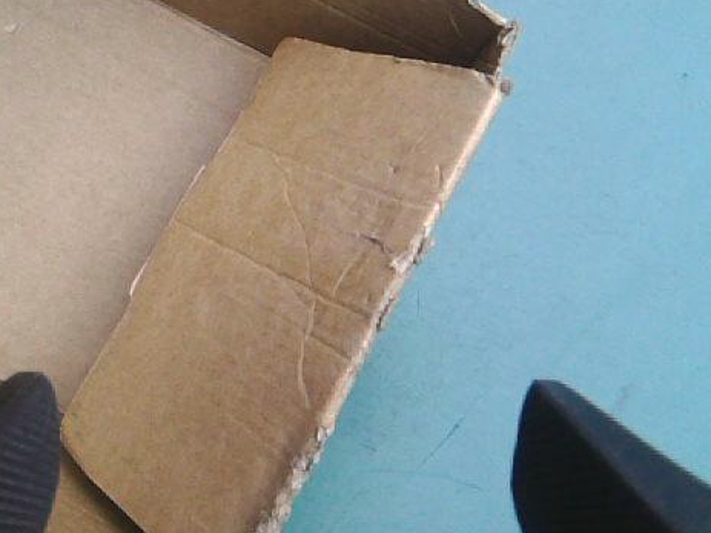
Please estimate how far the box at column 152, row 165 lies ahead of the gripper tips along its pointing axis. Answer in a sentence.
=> The fingertips would draw level with the box at column 152, row 165 after a forward move of 19.6 centimeters.
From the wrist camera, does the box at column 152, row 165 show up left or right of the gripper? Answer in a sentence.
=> From the hand's current position, the box at column 152, row 165 is to the left.
